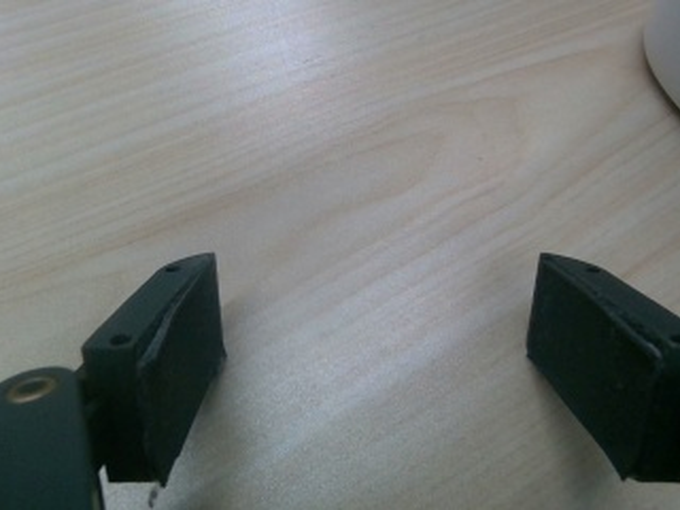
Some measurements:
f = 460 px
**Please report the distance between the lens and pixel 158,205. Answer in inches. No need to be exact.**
That's 5 inches.

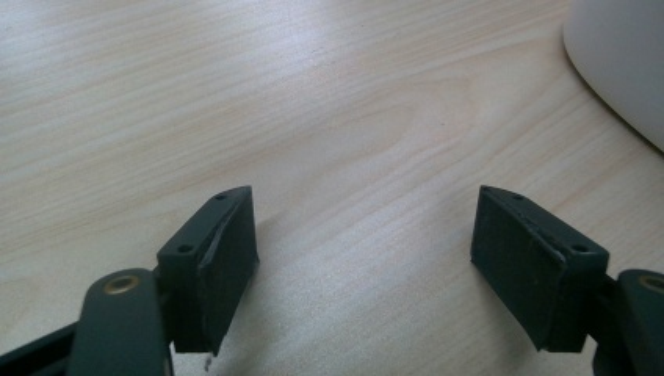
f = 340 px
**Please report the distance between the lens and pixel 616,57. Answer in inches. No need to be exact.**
That's 5 inches.

